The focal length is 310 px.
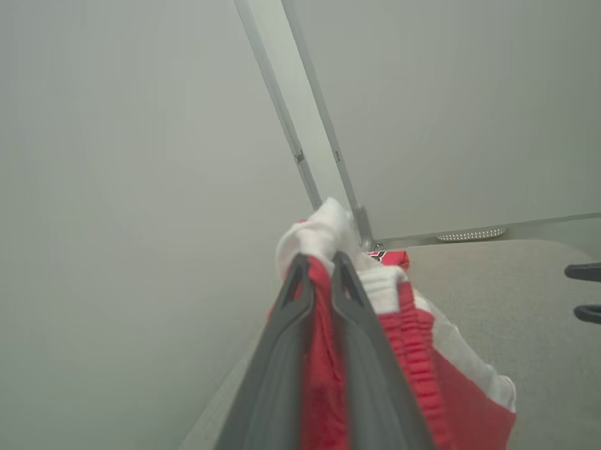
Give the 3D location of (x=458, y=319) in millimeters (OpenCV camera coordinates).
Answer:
(204, 123, 377)

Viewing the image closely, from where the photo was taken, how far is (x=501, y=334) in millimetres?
335

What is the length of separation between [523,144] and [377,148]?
356 millimetres

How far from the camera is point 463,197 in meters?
0.819

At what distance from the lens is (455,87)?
0.705 metres

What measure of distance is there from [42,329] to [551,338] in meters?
0.616

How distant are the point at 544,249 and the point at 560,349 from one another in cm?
20.6

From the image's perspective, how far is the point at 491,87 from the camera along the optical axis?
2.210 ft

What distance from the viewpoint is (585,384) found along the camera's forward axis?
0.845ft

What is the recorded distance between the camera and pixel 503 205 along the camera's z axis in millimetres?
780

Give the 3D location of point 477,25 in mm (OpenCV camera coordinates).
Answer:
(378, -429, 635)

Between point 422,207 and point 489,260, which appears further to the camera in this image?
point 422,207

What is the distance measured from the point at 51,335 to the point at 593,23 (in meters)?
1.055

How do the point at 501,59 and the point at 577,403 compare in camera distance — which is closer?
the point at 577,403

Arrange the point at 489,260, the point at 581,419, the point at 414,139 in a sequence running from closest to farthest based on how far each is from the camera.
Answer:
the point at 581,419, the point at 489,260, the point at 414,139

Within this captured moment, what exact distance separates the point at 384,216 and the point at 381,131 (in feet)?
0.858

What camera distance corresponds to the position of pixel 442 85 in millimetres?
715

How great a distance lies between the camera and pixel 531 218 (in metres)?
0.754

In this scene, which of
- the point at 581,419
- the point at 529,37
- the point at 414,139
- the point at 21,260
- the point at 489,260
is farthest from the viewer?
the point at 414,139

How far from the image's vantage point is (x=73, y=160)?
1.519ft

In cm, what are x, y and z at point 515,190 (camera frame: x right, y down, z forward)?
(55.4, -9.1, 74.8)

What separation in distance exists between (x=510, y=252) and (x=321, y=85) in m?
0.626
